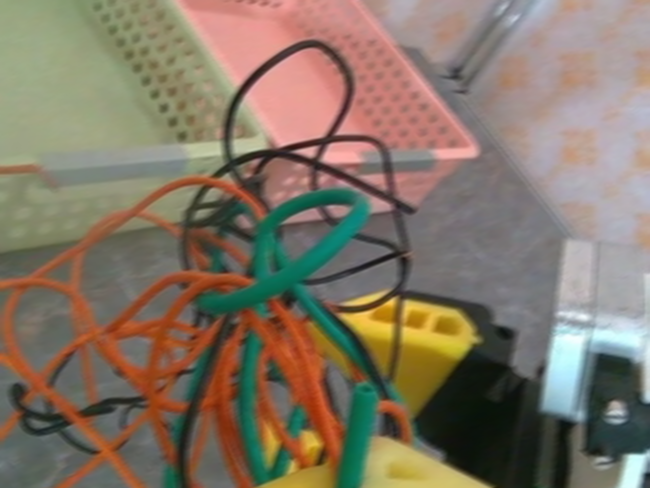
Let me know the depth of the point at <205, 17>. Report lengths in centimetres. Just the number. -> 61.3
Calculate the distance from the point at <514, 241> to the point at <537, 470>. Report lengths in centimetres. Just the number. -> 45.5
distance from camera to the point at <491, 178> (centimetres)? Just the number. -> 69.4
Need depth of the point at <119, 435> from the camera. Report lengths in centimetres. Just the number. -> 31.6
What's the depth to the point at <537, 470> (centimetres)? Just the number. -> 19.6
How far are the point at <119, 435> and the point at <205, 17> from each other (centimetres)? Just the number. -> 43.1
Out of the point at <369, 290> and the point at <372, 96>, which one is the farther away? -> point at <372, 96>
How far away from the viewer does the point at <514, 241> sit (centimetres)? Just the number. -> 62.9
